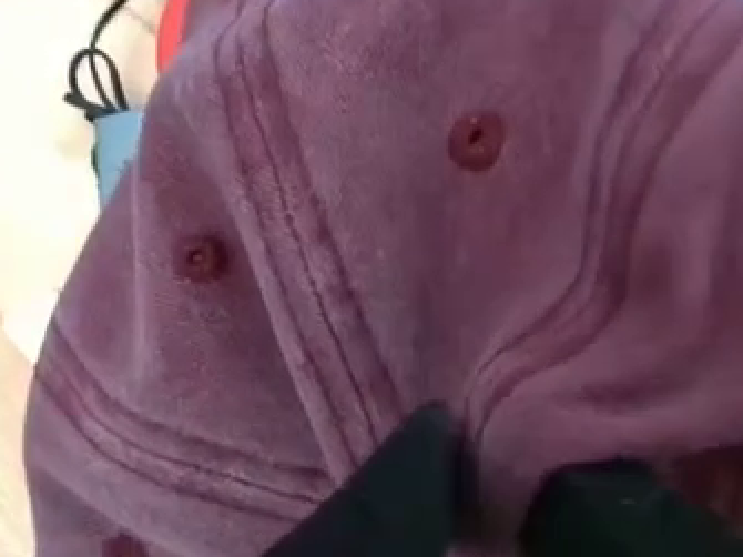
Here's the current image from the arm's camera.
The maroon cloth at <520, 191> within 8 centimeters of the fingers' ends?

Yes.

